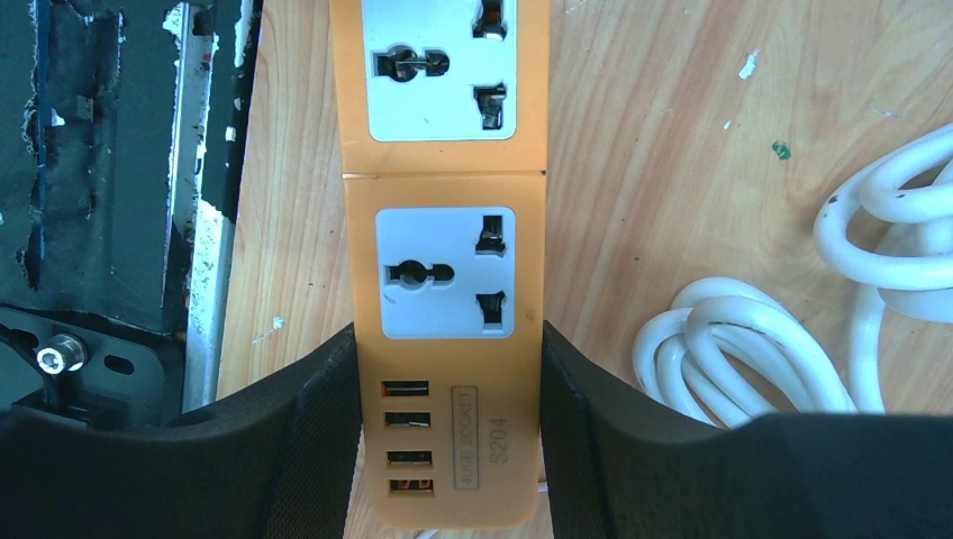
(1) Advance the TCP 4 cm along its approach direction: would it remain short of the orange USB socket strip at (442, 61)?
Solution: nope
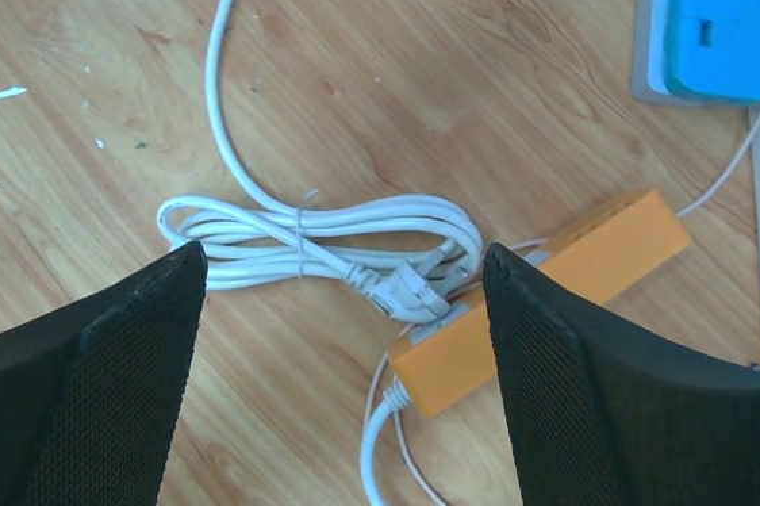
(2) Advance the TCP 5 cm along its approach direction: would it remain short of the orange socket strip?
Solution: yep
